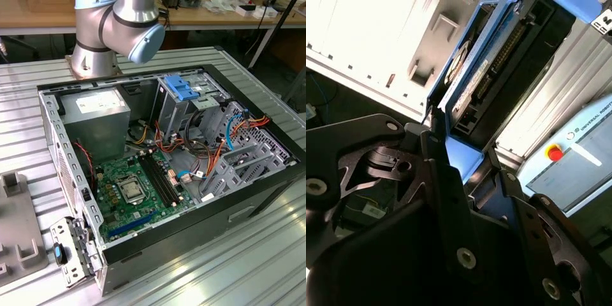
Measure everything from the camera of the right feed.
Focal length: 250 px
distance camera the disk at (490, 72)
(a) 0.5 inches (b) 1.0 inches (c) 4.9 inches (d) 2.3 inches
c
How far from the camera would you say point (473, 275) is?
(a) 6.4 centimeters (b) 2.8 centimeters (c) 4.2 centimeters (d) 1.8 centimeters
a
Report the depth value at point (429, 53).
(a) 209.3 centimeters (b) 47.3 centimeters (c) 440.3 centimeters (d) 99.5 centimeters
b
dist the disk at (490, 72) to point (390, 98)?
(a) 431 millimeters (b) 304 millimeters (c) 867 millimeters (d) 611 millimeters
a
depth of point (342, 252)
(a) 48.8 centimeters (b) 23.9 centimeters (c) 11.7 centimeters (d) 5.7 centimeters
d
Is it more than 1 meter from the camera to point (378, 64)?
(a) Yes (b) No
b
